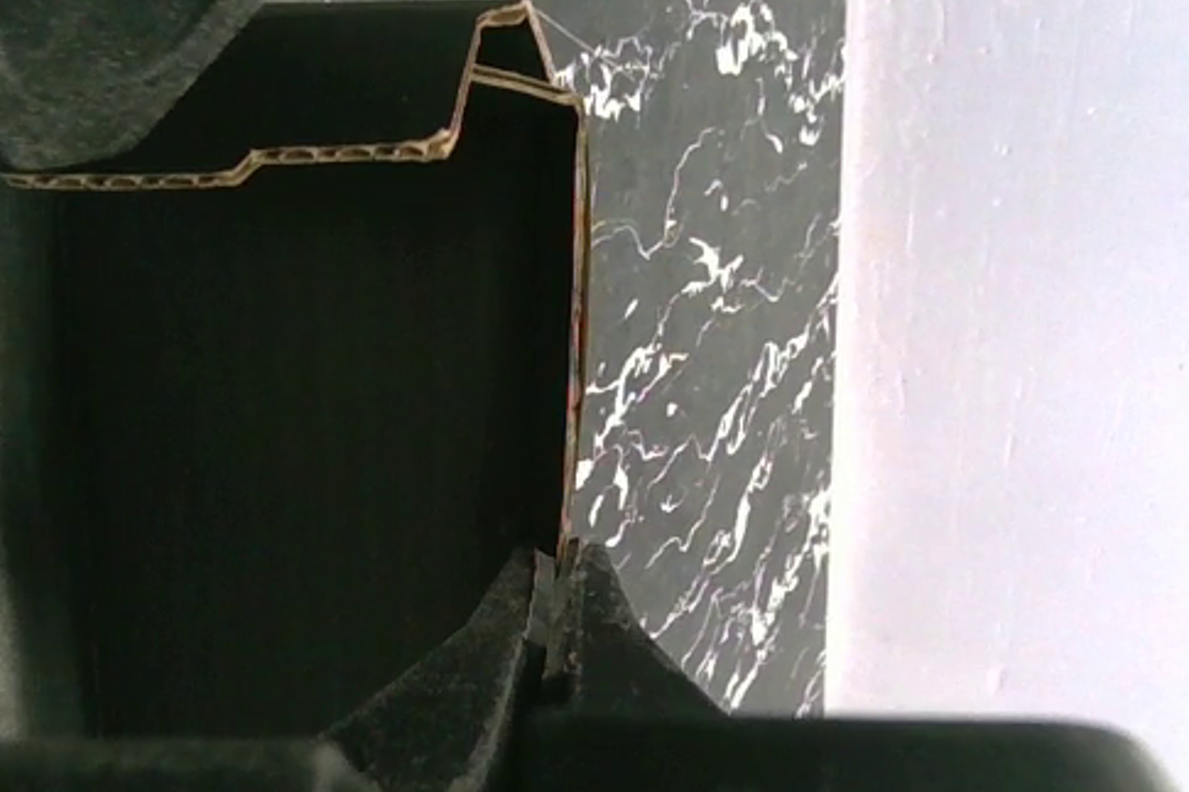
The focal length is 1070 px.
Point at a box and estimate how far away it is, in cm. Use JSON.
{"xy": [317, 266], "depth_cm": 15.4}
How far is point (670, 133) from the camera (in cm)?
37.5
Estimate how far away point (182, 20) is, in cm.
10.0
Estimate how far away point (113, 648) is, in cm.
17.7
